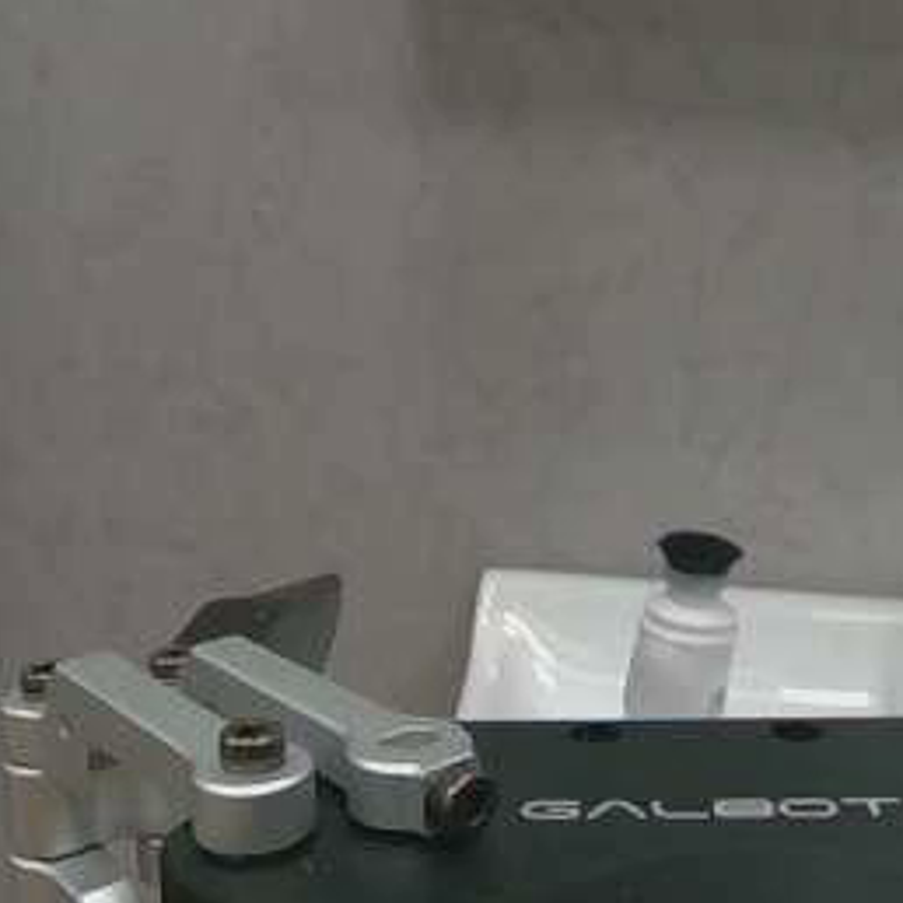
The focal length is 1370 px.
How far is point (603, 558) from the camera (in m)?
0.73
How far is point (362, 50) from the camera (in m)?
0.70
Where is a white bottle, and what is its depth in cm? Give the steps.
Location: (684, 642)
Edges: (641, 619), (734, 636)
Span in the image = sqrt((734 - 641)^2 + (636 - 619)^2) = 95 px
Actual span ≈ 3.6 cm
Depth = focal length * actual span / span in the image = 1370 * 3.6 / 95 = 51.9 cm
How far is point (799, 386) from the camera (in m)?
0.72
